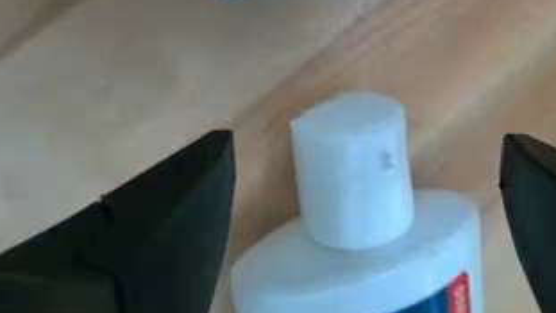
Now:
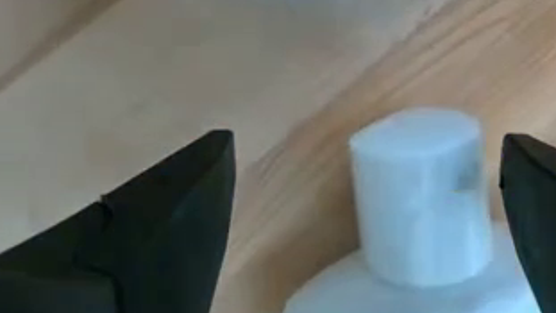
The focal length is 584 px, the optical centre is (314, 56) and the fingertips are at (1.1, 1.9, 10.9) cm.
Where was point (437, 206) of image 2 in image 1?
[366, 180]
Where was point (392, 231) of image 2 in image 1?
[327, 202]
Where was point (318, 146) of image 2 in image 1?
[266, 125]
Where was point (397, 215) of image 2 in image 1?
[331, 188]
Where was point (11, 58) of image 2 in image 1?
out of view
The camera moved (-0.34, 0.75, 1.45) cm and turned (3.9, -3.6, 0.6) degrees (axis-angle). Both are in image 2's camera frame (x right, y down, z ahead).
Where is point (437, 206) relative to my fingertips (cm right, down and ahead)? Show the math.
Same point in image 1: (366, 180)
Lens distortion: small
Without the rotation = (366, 180) rotated by (-3.9, 3.6, -0.6) degrees = (406, 223)
Shift in x = 406 - 437 = -31 px
Pixels from centre = 406 - 314 = 92 px
Depth = (focal length * move right - pixels from centre * move ahead) / shift = (584 * (-0.34) - 92 * 1.45) / (-31) = (-198.56 - 133.4) / (-31) = -331.96 / (-31) = 10.7 cm
Right of the camera = (x - centre x) * depth / focal length = (437 - 314) * 10.7 / 584 = 2.3 cm
Down from the camera = (y - centre y) * depth / focal length = (206 - 56) * 10.7 / 584 = 2.7 cm
From the fingertips = (right, down, depth) - fingertips = (2.3, 2.7, 10.7) - (1.1, 1.9, 10.9) = (1.2, 0.8, -0.2) cm
Would closing now pinch that exact spot? yes
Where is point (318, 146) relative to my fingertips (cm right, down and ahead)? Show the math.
Same point in image 1: (266, 125)
Lens distortion: small
Without the rotation = (266, 125) rotated by (-3.9, 3.6, -0.6) degrees = (303, 166)
Shift in y = 166 - 146 = 20 px
Pixels from centre = 166 - 56 = 110 px
Depth = (focal length * move down - pixels from centre * move ahead) / shift = (584 * 0.75 - 110 * 1.45) / 20 = (438 - 159.5) / 20 = 278.5 / 20 = 13.9 cm
Right of the camera = (x - centre x) * depth / focal length = (318 - 314) * 13.9 / 584 = 0.1 cm
Down from the camera = (y - centre y) * depth / focal length = (146 - 56) * 13.9 / 584 = 2.1 cm
From the fingertips = (right, down, depth) - fingertips = (0.1, 2.1, 13.9) - (1.1, 1.9, 10.9) = (-1.0, 0.2, 3.0) cm
Would closing now pinch that exact spot? no
